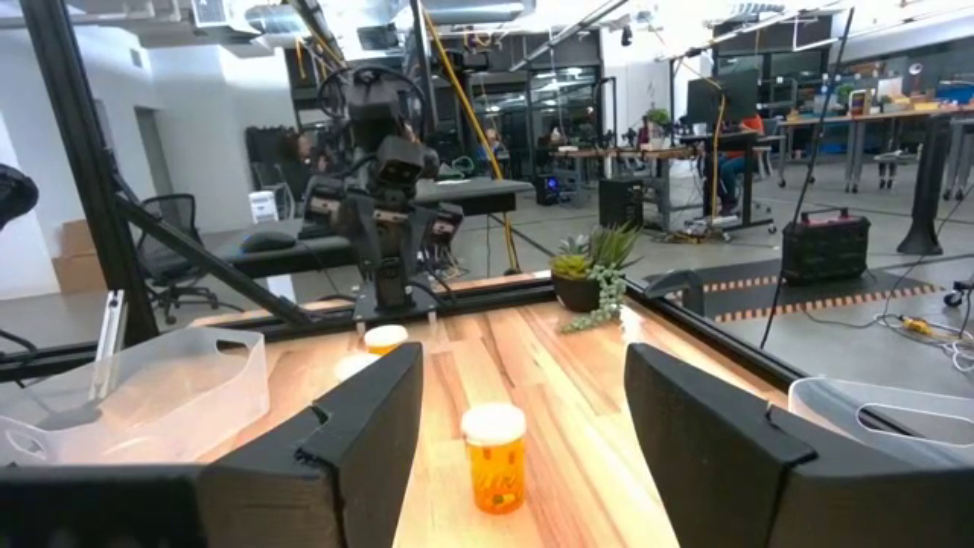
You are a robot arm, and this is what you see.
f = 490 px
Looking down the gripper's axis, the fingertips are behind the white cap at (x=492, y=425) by 8 in.
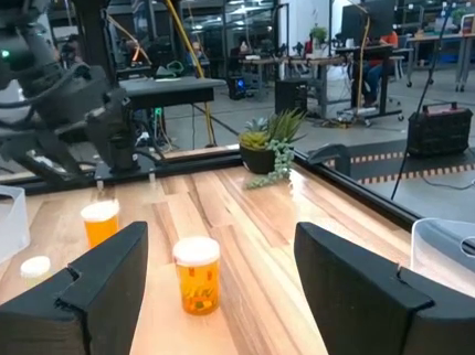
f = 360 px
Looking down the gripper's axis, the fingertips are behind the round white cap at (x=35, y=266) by 11 in.
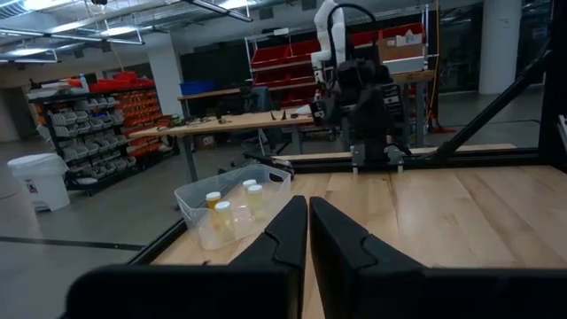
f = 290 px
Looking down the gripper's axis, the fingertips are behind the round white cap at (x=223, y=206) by 13 in.
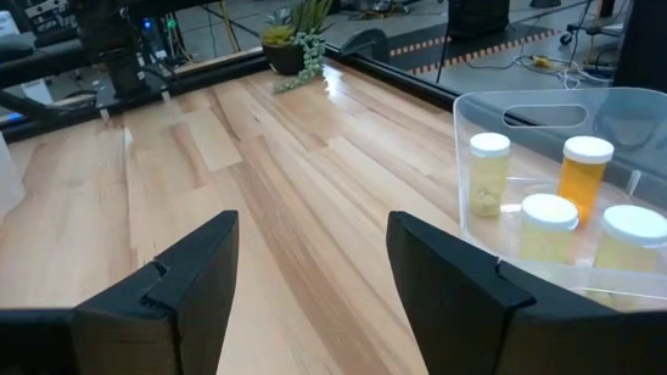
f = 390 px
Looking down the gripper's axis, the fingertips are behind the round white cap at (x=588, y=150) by 6 in.
